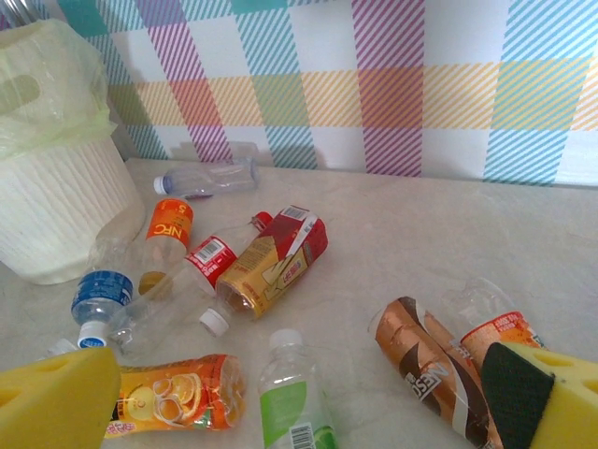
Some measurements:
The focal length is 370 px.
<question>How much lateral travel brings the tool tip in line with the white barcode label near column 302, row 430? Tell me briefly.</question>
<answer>About 0.4 cm right.</answer>
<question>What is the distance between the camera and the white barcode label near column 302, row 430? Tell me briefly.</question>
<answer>27.3 cm, roughly.</answer>
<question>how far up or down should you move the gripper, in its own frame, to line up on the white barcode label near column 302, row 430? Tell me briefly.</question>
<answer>Target offset 18.6 cm down.</answer>
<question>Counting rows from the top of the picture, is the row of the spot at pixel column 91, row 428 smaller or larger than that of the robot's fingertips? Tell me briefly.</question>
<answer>The row number is larger for the spot at pixel column 91, row 428.</answer>
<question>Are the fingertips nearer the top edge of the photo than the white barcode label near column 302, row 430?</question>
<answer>Yes.</answer>
